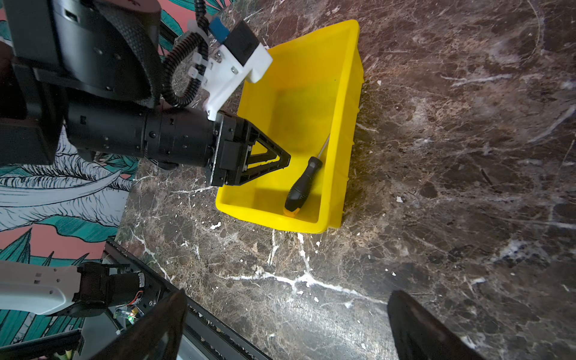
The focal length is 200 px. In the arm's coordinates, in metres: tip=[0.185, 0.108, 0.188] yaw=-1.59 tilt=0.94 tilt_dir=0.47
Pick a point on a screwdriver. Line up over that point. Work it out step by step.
Screwdriver: pixel (298, 193)
Where the gripper would land: (365, 274)
Offset right in the image ≈ -0.070 m
Offset up in the image ≈ 0.097 m
Image right, in the arm's axes = (cos(yaw), sin(yaw)) = (cos(-1.59), sin(-1.59)) = (-0.019, -1.000)
Image up, in the arm's axes = (-sin(yaw), cos(yaw)) = (1.000, -0.019)
Move = offset right × image right + offset up × image up = -0.070 × (-0.019, -1.000) + 0.097 × (1.000, -0.019) = (0.098, 0.068) m
New position = tip + move = (0.185, 0.108) + (0.098, 0.068) = (0.283, 0.176) m
Length of the move = √(0.098² + 0.068²) = 0.119 m
Lined up to begin with (within 0.02 m)? 0.119 ≥ 0.02, so no
